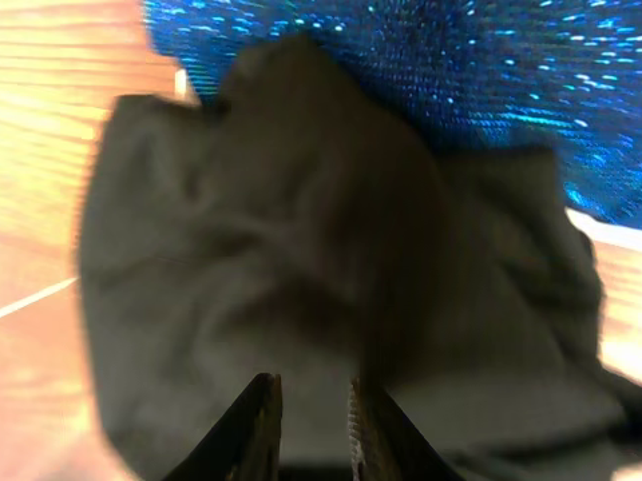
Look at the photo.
gripper pushed 100 mm where it points... still short of the glittery blue-green cloth at (603, 79)? Yes or no?
Answer: No.
How far do the fingertips need to slide left or right to match up with the glittery blue-green cloth at (603, 79), in mm? Answer in a sentence.
Answer: Compared with the fingertips, the glittery blue-green cloth at (603, 79) sits off to the side by 85 mm right.
In the wrist camera image, does the gripper need to move up or down to point straight at the glittery blue-green cloth at (603, 79)? Answer in a sentence.
Answer: Seen from the hand camera, aiming at the glittery blue-green cloth at (603, 79) calls for a shift up.
